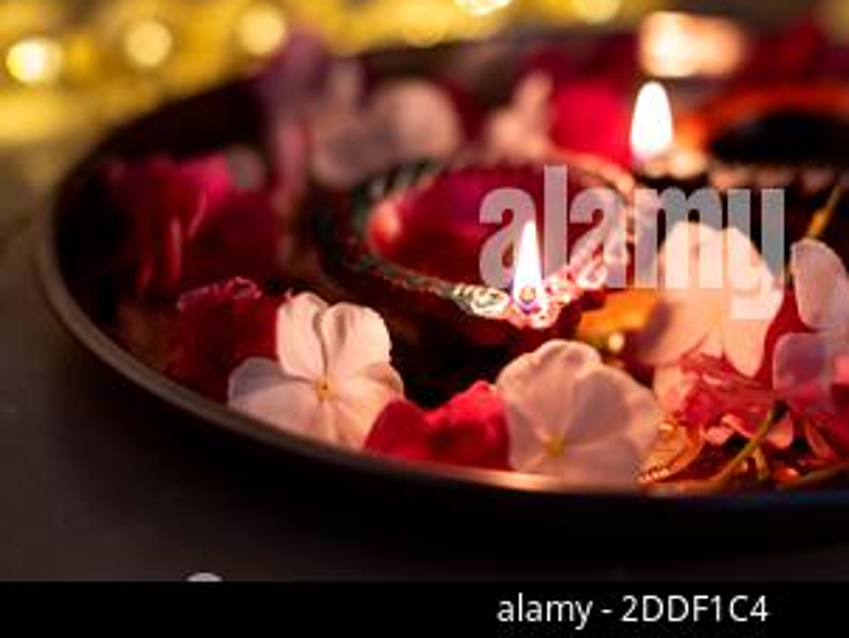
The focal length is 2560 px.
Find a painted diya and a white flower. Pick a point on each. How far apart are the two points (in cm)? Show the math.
Painted diya: at (466, 238), depth ≈ 54.9 cm
White flower: at (320, 374), depth ≈ 50.3 cm
Difference in the image plane ≈ 3.8 cm
Depth difference = 54.9 - 50.3 = 4.6 cm
Straight-line distance = √(difference in the image plane² + depth difference²) = √(3.8² + 4.6²) = 6.0 cm
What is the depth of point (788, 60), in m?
0.678
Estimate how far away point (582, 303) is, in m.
0.525
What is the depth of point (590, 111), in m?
0.654
